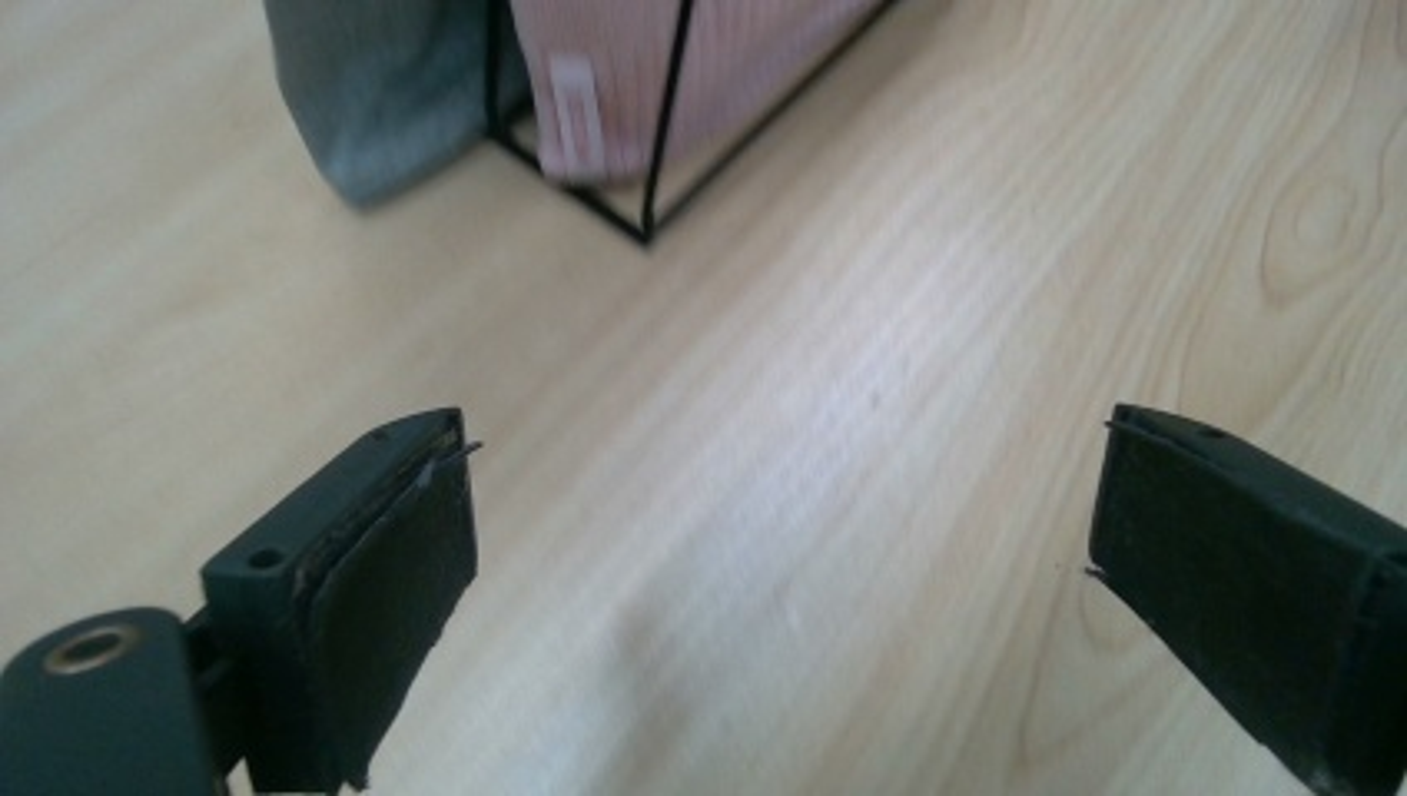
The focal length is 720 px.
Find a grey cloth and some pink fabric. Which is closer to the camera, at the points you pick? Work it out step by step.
Grey cloth: at (379, 58), depth ≈ 18.5 cm
Pink fabric: at (598, 41), depth ≈ 16.2 cm
Comparison: 16.2 < 18.5
Answer: pink fabric
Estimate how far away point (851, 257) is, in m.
0.190
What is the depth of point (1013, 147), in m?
0.200
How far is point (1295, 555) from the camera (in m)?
0.067
